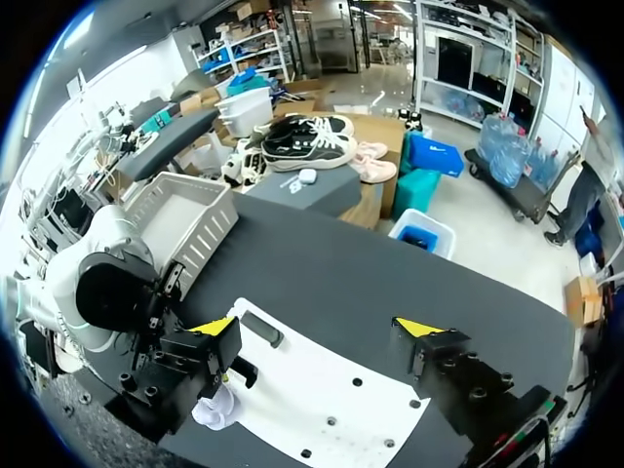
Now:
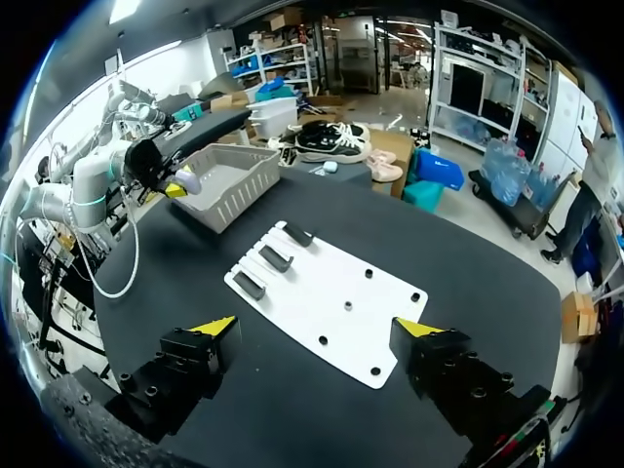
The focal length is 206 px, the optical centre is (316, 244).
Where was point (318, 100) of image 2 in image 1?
[294, 86]
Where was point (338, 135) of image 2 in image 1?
[314, 133]
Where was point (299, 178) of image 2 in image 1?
[262, 215]
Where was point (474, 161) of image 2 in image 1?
[468, 138]
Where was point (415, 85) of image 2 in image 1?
[396, 61]
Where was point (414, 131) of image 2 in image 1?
[403, 112]
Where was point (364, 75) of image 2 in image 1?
[342, 55]
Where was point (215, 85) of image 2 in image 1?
[187, 84]
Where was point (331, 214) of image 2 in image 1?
[305, 282]
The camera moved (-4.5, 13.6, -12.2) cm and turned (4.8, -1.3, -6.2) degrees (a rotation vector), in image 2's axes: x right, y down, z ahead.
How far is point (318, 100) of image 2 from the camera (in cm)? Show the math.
In image 1: (294, 86)
Lens distortion: too large to triangulate
Depth by eye ≈ 236.6 cm
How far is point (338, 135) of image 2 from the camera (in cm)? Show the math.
In image 1: (314, 133)
Lens distortion: too large to triangulate
Depth by eye ≈ 71.4 cm
